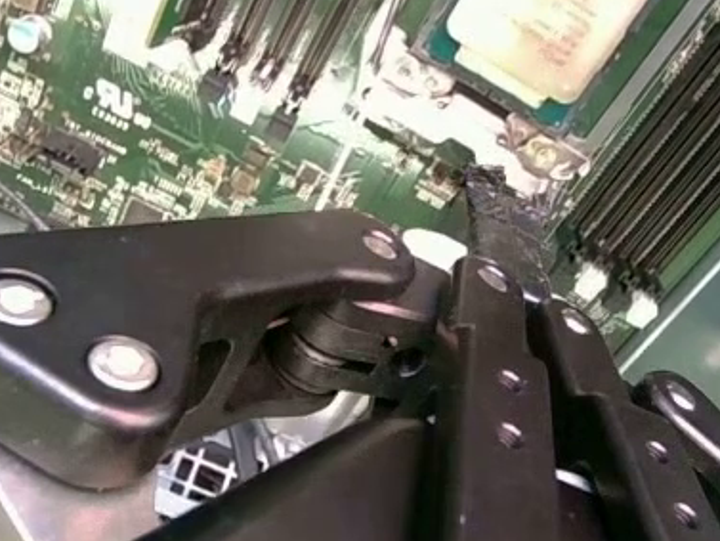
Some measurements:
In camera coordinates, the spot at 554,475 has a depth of 0.079 metres.
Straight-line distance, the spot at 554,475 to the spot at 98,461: 0.045 metres.
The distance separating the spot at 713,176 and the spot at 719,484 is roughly 0.145 metres.
